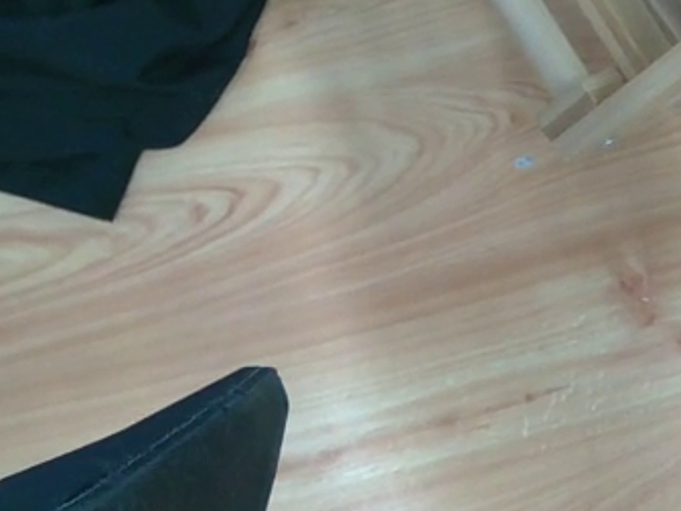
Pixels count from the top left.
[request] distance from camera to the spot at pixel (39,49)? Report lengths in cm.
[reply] About 38.6 centimeters.
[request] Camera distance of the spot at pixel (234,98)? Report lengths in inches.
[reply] About 16.6 inches.
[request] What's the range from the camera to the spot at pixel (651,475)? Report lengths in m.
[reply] About 0.378 meters.
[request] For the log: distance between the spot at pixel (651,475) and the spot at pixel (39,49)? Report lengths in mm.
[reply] About 315 millimeters.
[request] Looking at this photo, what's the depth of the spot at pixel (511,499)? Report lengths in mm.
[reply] About 386 millimeters.
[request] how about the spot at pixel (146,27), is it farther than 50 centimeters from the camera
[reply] Nope.
